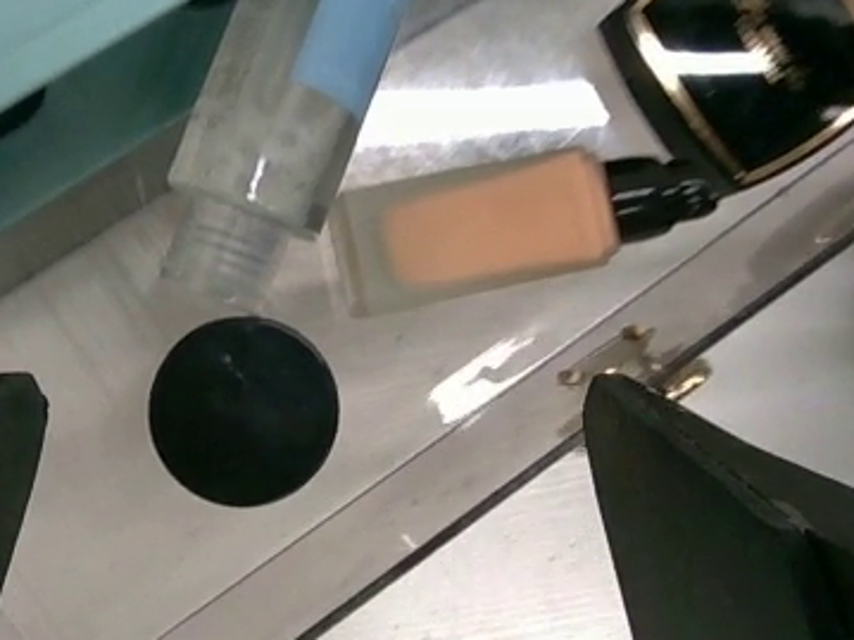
Suppose the picture is drawn on a screen starting at its top row. Which shows up first, the black round compact at x=243, y=410 or the black square compact at x=750, y=39?
Answer:
the black square compact
For an observer opposite the camera and looking at it, does the black round compact at x=243, y=410 appear to the left of the black square compact at x=750, y=39?
Answer:
no
A horizontal line sweeps down the photo from the top edge. Which of the black round compact at x=243, y=410 or the black square compact at x=750, y=39 does it touch first?
Answer:
the black square compact
In the picture, if the black round compact at x=243, y=410 slid a little to the right, would the sideways gap between the black round compact at x=243, y=410 and the tan tube at x=488, y=231 widen?
Answer:
no
If a scanner bar swept this photo starting at its right side, which would it pass over later, the black square compact at x=750, y=39 or the tan tube at x=488, y=231?
Answer:
the tan tube
